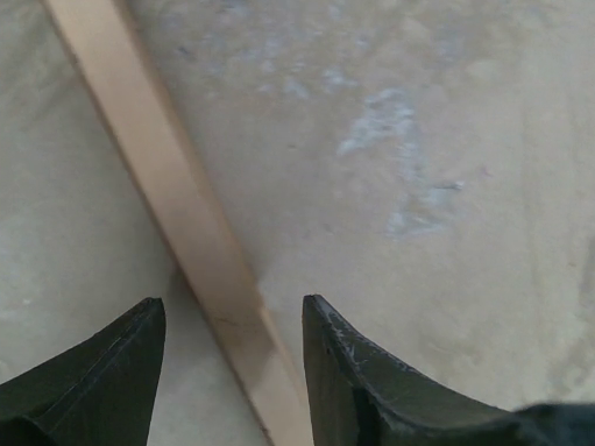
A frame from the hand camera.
Depth to the point at (271, 220), please. Report lengths in centimetres. Use a full sentence.
From where the picture was taken, the point at (271, 220) is about 16.9 centimeters away.
Kindly provide the distance between the point at (481, 29) and the point at (419, 129). Report lengths in centimetres. Use a full sentence.
The Euclidean distance from the point at (481, 29) to the point at (419, 129) measures 4.5 centimeters.
Measure how far the point at (250, 268) and the point at (276, 427) are from each other. Report lengths in centimetres. Use a full sentence.
From the point at (250, 268) to the point at (276, 427) it is 5.8 centimeters.
Which is closer to where the photo was taken from, the point at (419, 129) or the point at (312, 327)? Use a full sentence.
Between the point at (419, 129) and the point at (312, 327), the one more in the foreground is the point at (312, 327).
For this image, determine the depth of the point at (250, 268). Report lengths in centimetres. Use a full sentence.
Along the camera's viewing axis, the point at (250, 268) is 16.8 centimeters out.
For this image, determine the depth of the point at (276, 427). Report lengths in centimetres. Use a full sentence.
Along the camera's viewing axis, the point at (276, 427) is 17.6 centimeters out.
Can you tell how far the point at (481, 29) is from the camera (centimetres)? Use a full sentence.
From where the picture was taken, the point at (481, 29) is about 19.1 centimeters away.
